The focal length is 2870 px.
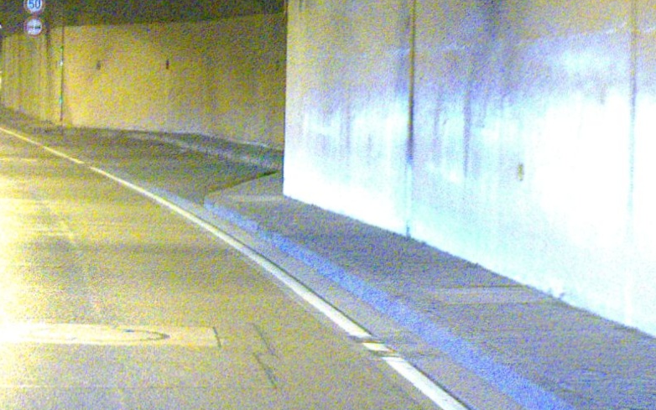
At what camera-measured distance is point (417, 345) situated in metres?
16.9

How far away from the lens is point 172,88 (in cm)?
6946

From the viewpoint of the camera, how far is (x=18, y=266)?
22.8m

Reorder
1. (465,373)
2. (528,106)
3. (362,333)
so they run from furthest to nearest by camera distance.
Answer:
(528,106) → (362,333) → (465,373)

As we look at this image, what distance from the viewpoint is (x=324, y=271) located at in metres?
23.2

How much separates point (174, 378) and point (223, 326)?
3.06 meters

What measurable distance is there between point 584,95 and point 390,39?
1054 centimetres

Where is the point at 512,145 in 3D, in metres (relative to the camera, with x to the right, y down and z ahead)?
(1.42, -0.46, 22.40)

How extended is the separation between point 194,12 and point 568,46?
159 ft

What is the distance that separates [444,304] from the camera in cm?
1824

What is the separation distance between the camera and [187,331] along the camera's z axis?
1747 cm

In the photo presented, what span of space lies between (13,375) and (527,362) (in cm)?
264

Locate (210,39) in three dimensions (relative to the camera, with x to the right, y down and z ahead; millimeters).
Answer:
(-2744, -3827, 66975)

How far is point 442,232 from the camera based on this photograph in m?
26.3

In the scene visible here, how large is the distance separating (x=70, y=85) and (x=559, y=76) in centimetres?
6001

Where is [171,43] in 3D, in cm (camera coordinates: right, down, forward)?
(-378, -389, 6937)

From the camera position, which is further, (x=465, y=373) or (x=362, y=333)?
(x=362, y=333)

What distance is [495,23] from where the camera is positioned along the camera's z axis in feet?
77.1

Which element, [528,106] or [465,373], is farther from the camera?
[528,106]

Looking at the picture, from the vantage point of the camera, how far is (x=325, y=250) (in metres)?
25.8

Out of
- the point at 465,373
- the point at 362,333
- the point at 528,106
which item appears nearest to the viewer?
the point at 465,373

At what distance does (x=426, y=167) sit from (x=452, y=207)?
5.19ft
